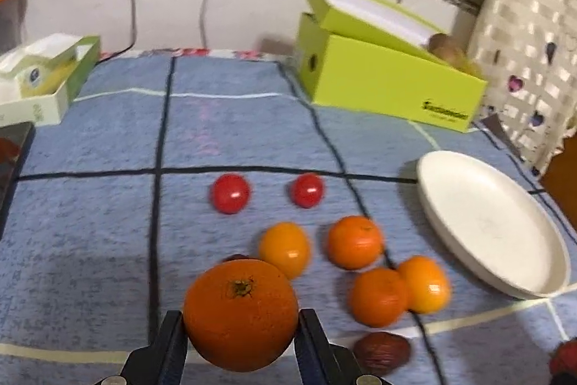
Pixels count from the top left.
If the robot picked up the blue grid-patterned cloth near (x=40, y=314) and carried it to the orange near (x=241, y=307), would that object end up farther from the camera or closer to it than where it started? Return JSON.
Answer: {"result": "closer"}
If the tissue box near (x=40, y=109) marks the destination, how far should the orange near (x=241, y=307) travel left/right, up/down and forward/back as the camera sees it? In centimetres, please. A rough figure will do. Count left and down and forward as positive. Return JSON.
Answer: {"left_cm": 21, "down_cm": -15, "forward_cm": 19}
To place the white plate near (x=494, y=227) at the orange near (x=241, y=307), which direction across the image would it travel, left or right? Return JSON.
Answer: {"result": "left"}
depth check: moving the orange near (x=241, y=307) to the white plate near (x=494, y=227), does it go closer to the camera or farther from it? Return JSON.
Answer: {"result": "farther"}
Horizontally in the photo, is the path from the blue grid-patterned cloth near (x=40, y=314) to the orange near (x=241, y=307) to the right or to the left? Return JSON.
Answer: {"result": "right"}
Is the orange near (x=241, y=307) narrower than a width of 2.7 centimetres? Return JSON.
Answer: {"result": false}
